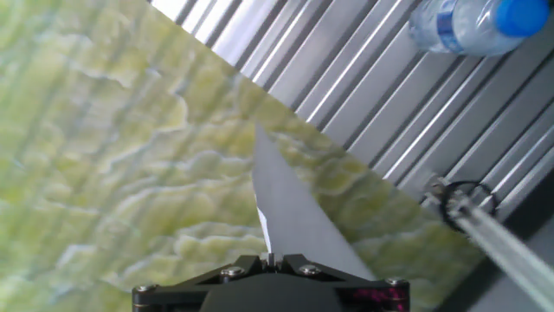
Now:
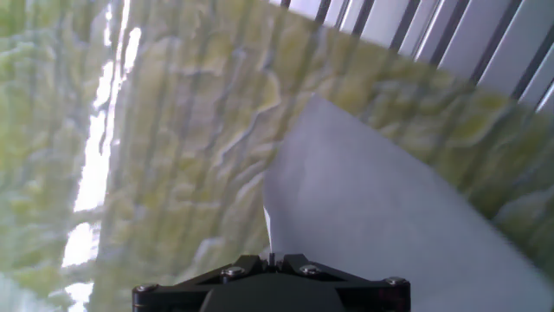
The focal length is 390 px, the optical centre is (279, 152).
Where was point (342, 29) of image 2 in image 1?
[254, 82]
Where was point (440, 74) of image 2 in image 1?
[322, 138]
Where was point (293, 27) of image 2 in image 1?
[212, 66]
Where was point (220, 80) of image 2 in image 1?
[126, 91]
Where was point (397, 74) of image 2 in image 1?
[291, 129]
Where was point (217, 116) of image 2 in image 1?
[115, 125]
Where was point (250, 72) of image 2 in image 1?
[161, 93]
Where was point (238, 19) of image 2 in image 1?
[160, 42]
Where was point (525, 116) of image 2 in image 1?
[375, 182]
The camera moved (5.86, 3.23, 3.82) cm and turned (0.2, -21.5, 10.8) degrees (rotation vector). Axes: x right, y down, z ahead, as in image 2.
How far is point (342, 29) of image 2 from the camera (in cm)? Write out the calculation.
Same point in image 1: (254, 82)
Lens distortion: small
With the camera's turn undone = (254, 82) rotated by (-0.2, 21.5, -10.8) degrees = (390, 72)
Parallax in x = 390 - 342 = 48 px
Pixels from centre = 390 - 279 = 111 px
Depth = (focal length × move right - pixels from centre × move ahead) / parallax = (390 × 5.86 - 111 × 3.82) / 48 = (2285.4 - 424.02) / 48 = 1861.38 / 48 = 38.8 cm
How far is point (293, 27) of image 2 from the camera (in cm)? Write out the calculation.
Same point in image 1: (212, 66)
Lens distortion: small
With the camera's turn undone = (212, 66) rotated by (-0.2, 21.5, -10.8) degrees = (344, 68)
Parallax in x = 344 - 293 = 51 px
Pixels from centre = 344 - 279 = 65 px
Depth = (focal length × move right - pixels from centre × move ahead) / parallax = (390 × 5.86 - 65 × 3.82) / 51 = (2285.4 - 248.3) / 51 = 2037.1 / 51 = 39.9 cm
